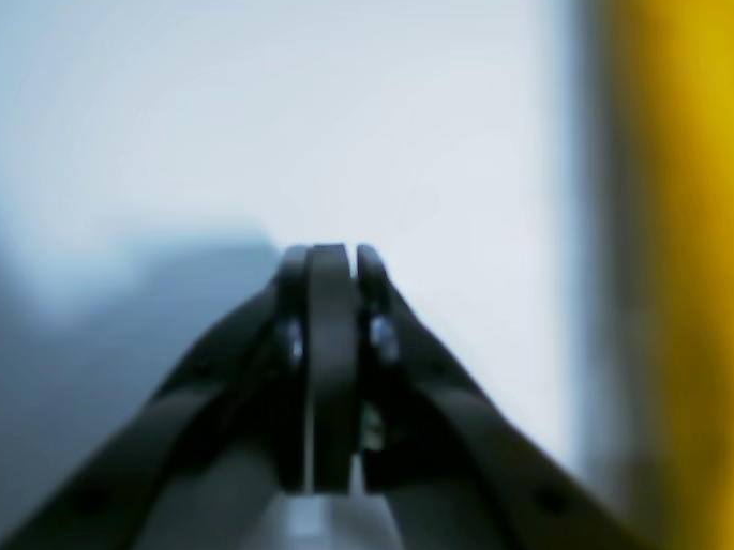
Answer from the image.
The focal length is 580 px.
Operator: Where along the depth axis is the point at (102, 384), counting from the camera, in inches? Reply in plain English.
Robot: In camera coordinates, the point at (102, 384) has a depth of 5.4 in.
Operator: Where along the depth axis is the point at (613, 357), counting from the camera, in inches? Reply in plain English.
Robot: In camera coordinates, the point at (613, 357) has a depth of 5.2 in.
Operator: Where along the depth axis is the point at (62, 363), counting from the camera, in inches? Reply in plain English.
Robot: In camera coordinates, the point at (62, 363) has a depth of 5.5 in.
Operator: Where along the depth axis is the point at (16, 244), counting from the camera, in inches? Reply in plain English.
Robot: In camera coordinates, the point at (16, 244) has a depth of 5.6 in.
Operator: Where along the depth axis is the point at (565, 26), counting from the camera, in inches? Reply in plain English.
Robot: In camera coordinates, the point at (565, 26) has a depth of 5.5 in.
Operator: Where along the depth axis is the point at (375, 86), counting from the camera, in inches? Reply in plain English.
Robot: In camera coordinates, the point at (375, 86) has a depth of 5.5 in.
